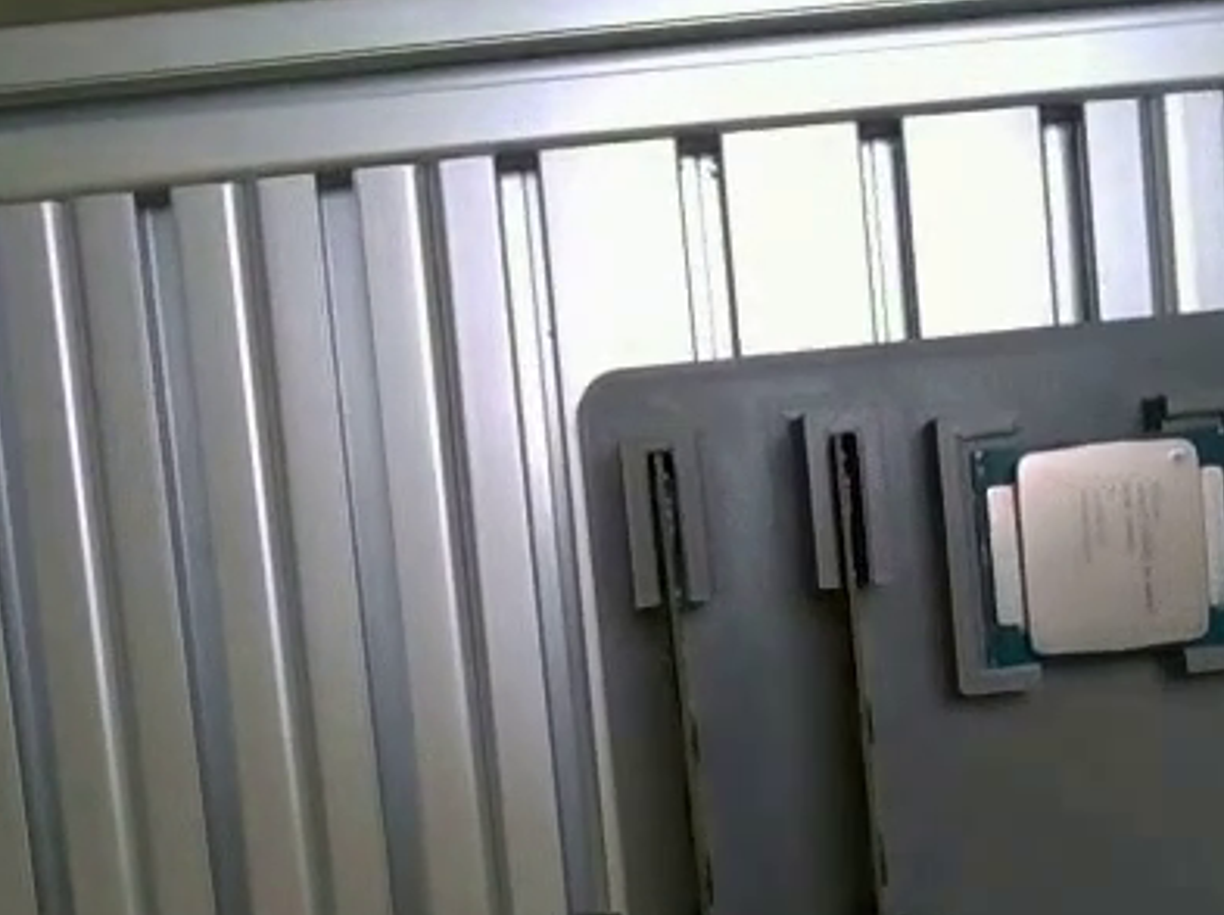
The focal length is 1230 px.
The physical width of the square silver chip comes out to 3.7 cm.
Measured from the camera, the square silver chip is 24.8 cm away.
